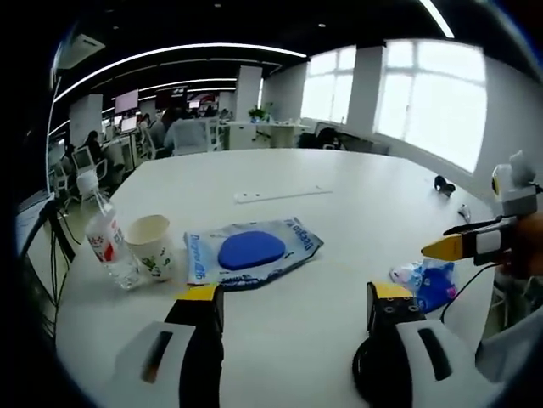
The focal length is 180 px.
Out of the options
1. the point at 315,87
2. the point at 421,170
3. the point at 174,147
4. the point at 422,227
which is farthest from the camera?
the point at 315,87

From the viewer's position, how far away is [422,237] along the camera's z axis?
374mm

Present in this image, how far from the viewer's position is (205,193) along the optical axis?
460 mm

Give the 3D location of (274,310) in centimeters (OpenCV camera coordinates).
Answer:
(-1.9, 12.9, 20.5)

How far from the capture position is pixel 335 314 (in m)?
0.205

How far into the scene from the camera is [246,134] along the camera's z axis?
2.905m

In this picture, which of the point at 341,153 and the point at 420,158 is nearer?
the point at 341,153

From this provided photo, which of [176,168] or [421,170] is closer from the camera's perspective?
[176,168]

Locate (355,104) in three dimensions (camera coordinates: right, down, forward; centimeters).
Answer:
(119.6, -187.5, 266.5)

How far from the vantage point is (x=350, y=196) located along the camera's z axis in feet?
1.747

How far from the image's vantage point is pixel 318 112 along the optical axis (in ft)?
12.121

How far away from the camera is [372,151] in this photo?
2.175 metres

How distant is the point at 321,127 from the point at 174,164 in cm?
261.8

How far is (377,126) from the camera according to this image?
97.26 inches

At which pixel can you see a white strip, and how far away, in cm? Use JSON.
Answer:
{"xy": [280, 194], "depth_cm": 49.5}

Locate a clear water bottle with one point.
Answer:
(105, 246)

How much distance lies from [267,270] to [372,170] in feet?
2.739

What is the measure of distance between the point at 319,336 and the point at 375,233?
0.901ft

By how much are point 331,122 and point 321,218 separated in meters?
3.620

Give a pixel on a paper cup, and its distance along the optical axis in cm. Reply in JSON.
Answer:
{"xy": [150, 248], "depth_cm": 17.2}
